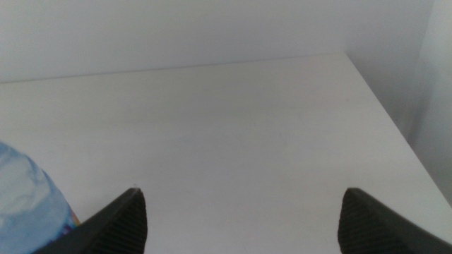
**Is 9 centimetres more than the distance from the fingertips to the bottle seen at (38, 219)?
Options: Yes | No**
No

